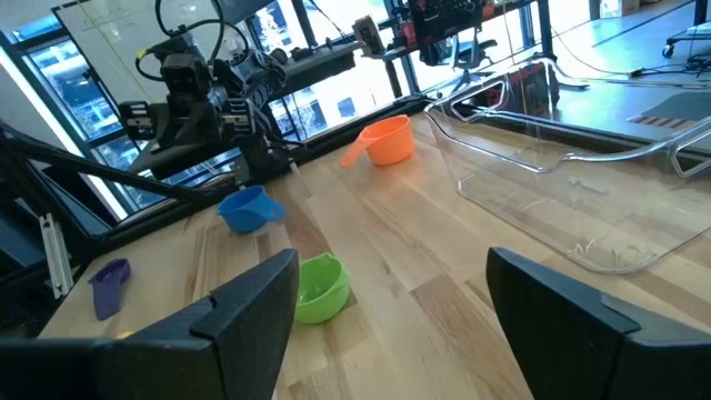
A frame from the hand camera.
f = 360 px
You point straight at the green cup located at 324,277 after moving 0.048 m left and 0.141 m down.
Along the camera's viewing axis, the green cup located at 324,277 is 0.360 m out.
